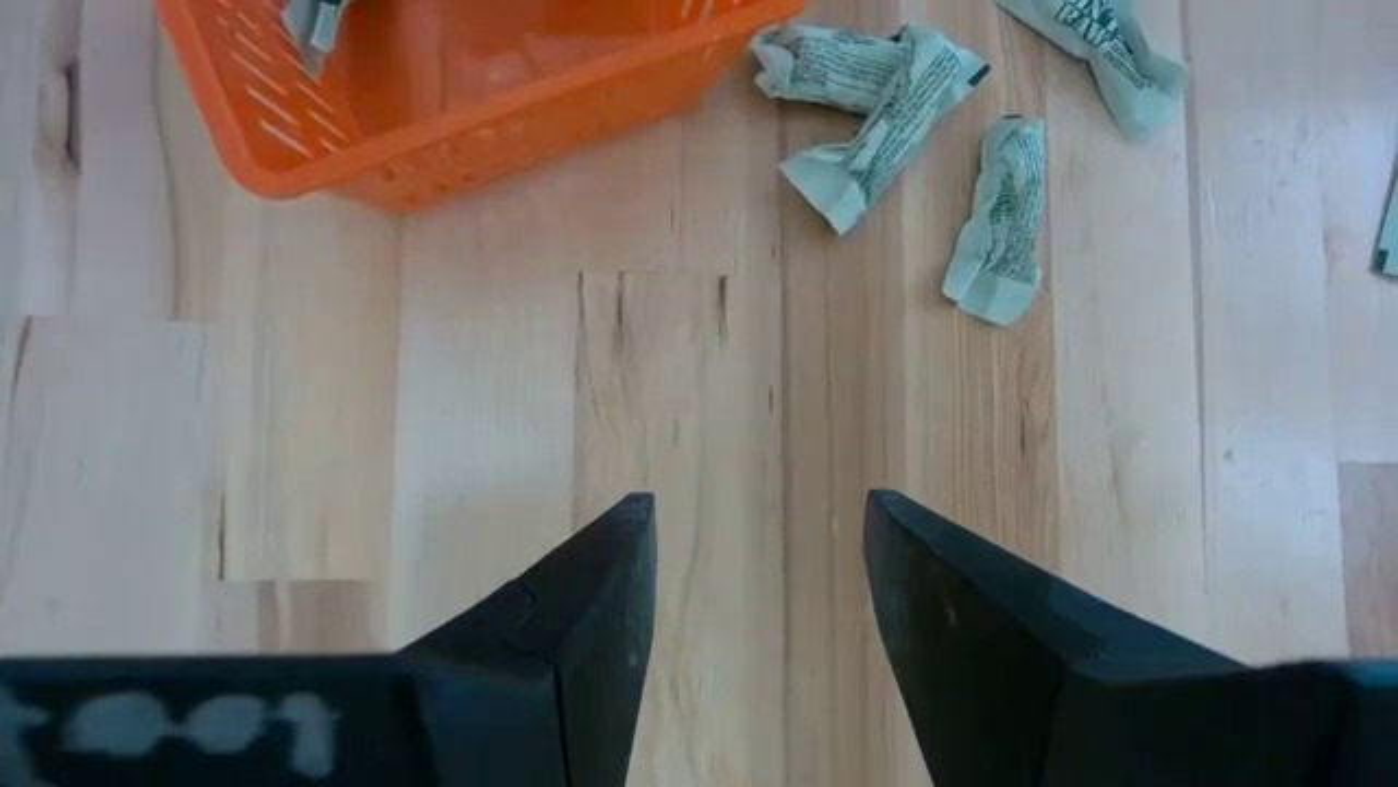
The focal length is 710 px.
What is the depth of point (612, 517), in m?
0.095
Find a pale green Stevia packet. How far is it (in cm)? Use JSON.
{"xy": [992, 274], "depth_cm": 19.0}
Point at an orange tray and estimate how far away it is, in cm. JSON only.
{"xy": [405, 90], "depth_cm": 17.9}
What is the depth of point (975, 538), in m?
0.087
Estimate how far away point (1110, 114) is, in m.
0.204
